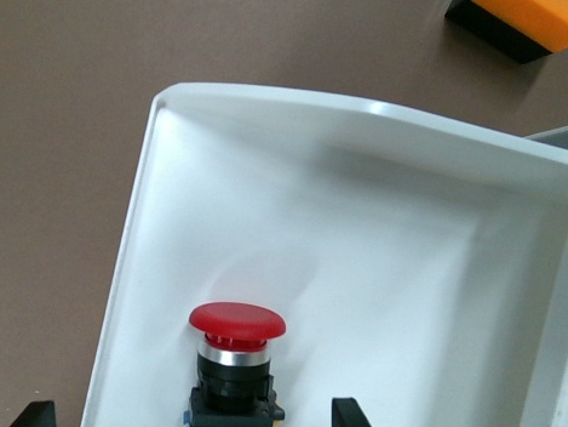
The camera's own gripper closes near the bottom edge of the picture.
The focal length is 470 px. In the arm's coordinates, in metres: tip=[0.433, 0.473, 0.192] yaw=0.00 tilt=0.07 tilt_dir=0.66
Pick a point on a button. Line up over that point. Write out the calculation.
Button: pixel (233, 411)
Where the gripper would land: (193, 377)
Offset right in the picture ≈ 0.015 m
Offset up in the picture ≈ -0.010 m
Picture right, in the arm's axes = (cos(yaw), sin(yaw)) = (cos(0.00), sin(0.00)) = (1.000, 0.000)
Picture up, in the arm's axes = (-sin(yaw), cos(yaw)) = (0.000, 1.000)
Move = offset right * picture right + offset up * picture up = 0.015 * (1.000, 0.000) + (-0.010) * (0.000, 1.000) = (0.015, -0.010) m
Goal = tip + move = (0.433, 0.473) + (0.015, -0.010) = (0.448, 0.463) m
Distance to move = sqrt(0.015^2 + (-0.010)^2) = 0.018 m
Already lined up (within 0.02 m)? 0.018 < 0.02, so yes
